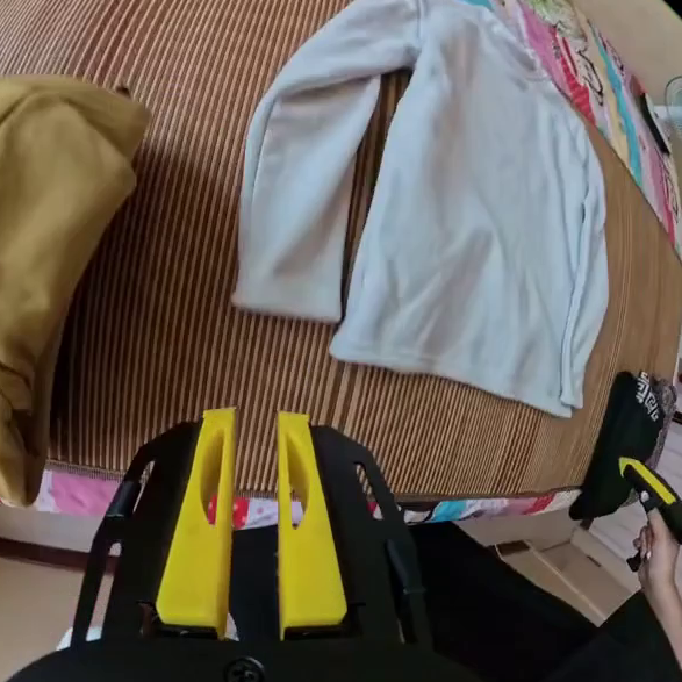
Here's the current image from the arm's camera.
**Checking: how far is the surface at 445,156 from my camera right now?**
The surface at 445,156 sits about 0.354 meters away.

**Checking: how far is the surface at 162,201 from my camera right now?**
The surface at 162,201 sits about 0.273 meters away.

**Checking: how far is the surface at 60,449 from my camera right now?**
The surface at 60,449 sits about 0.245 meters away.

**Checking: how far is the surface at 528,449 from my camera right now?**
The surface at 528,449 sits about 0.537 meters away.

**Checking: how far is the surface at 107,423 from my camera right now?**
The surface at 107,423 sits about 0.266 meters away.

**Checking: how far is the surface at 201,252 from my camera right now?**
The surface at 201,252 sits about 0.294 meters away.

